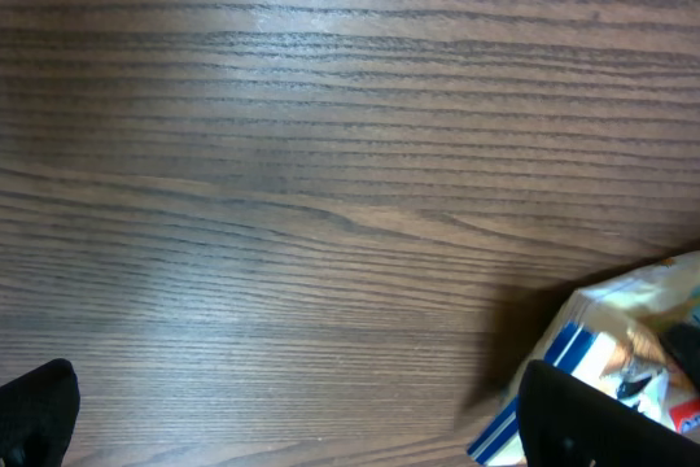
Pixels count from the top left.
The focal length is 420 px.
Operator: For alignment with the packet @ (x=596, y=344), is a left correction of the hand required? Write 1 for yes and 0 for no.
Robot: 0
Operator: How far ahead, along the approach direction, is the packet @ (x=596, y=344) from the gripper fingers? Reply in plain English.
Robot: For the fingertips to be even with the packet @ (x=596, y=344), the arm must advance 4.4 inches.
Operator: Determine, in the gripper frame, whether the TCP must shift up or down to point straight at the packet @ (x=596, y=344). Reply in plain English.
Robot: To aim directly at the packet @ (x=596, y=344), the end effector must shift, in its own frame, down.
